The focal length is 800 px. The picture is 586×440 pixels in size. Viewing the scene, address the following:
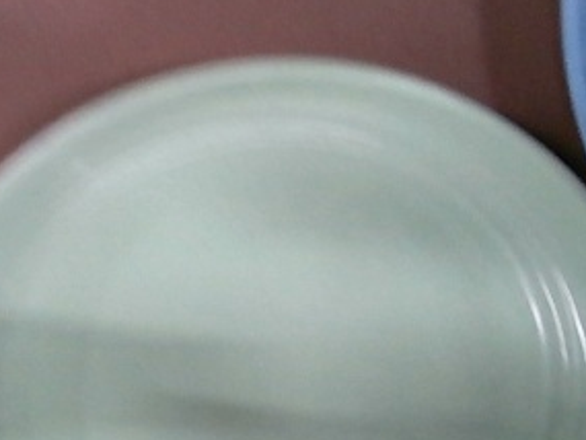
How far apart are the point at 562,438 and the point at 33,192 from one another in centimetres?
16.0

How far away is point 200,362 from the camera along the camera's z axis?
8.67 inches

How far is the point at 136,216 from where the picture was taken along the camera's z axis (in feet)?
0.677

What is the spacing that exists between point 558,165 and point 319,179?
57 mm

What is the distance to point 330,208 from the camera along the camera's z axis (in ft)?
0.697

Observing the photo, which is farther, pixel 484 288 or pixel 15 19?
pixel 484 288

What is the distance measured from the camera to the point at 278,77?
0.180 meters

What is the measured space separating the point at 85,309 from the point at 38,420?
3.7cm

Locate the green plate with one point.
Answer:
(278, 303)

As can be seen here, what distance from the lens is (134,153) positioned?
196 mm

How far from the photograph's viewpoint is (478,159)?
0.202 metres

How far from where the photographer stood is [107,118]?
6.95 inches

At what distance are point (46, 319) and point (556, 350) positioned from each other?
0.457 feet

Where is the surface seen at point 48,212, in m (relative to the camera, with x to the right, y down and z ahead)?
(-0.062, -0.002, 0.197)

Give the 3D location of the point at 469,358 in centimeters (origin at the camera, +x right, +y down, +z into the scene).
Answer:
(4.8, 3.9, 22.8)

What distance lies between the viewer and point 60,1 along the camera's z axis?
0.641 ft

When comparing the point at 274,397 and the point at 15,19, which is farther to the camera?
the point at 274,397

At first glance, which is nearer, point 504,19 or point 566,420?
point 504,19
